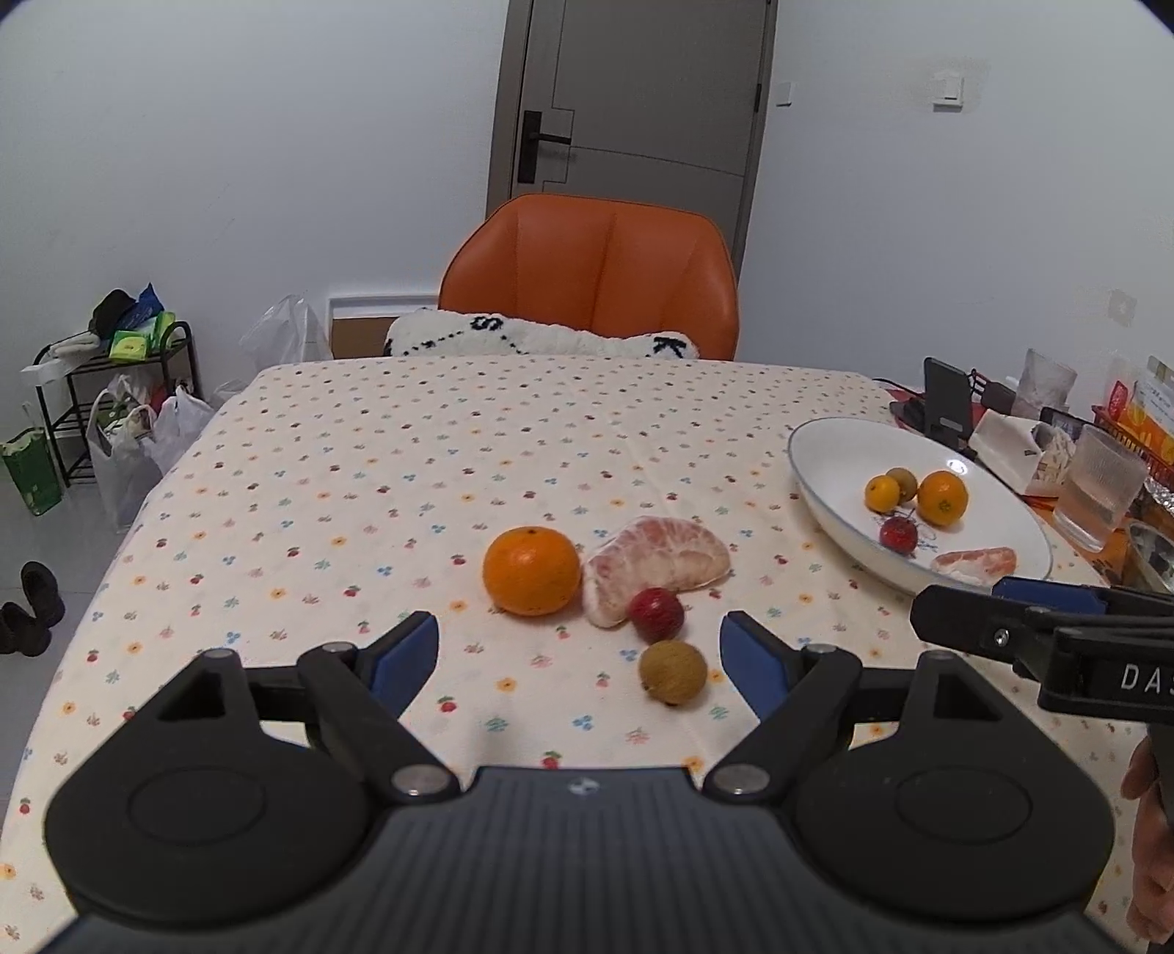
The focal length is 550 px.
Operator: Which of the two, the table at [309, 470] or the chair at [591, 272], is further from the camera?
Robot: the chair
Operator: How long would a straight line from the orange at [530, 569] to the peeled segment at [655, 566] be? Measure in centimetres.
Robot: 6.6 cm
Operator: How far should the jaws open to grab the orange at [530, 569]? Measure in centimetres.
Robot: 4.4 cm
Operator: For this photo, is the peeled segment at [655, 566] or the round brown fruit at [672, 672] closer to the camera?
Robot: the round brown fruit
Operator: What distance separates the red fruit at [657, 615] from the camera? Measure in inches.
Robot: 9.0 in
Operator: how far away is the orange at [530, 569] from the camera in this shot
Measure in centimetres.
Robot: 22.9 cm
